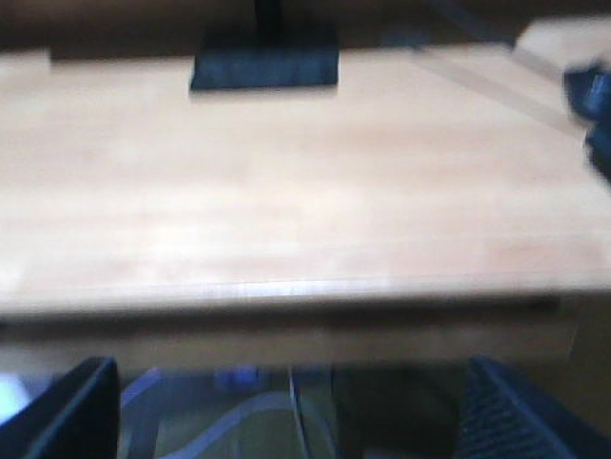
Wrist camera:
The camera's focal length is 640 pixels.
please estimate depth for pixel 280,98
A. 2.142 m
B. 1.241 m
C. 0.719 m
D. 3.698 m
C
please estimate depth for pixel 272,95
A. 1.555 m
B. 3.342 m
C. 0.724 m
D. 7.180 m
C
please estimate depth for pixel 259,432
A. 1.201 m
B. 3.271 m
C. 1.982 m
A
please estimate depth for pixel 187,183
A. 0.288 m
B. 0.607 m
B
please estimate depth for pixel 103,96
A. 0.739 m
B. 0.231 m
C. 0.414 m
A
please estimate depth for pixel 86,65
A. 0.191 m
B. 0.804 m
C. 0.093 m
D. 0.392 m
B
